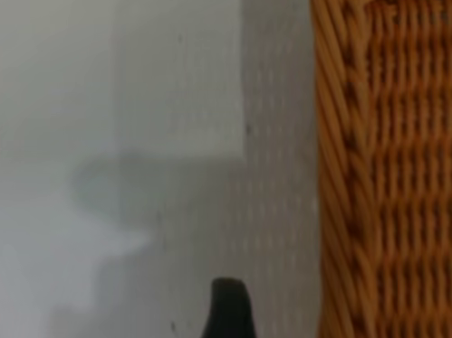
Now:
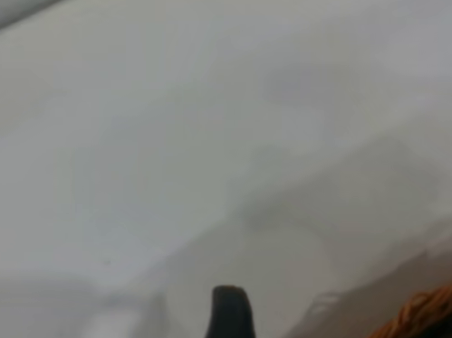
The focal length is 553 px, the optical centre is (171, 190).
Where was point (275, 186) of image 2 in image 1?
out of view
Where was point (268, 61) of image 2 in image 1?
out of view
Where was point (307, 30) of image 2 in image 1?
out of view
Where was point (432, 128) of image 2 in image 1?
out of view
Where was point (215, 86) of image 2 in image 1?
out of view
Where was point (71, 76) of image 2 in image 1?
out of view
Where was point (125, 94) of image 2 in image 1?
out of view
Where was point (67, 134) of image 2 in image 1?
out of view
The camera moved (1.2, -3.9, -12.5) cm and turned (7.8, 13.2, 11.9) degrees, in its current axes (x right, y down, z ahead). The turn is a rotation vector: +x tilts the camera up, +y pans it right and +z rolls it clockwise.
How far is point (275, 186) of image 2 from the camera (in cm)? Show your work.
Same point in image 1: out of view, so can't triangulate
Depth by eye ≈ 43.2 cm
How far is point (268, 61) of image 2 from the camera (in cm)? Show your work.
Same point in image 1: out of view, so can't triangulate
Depth by eye ≈ 46.1 cm
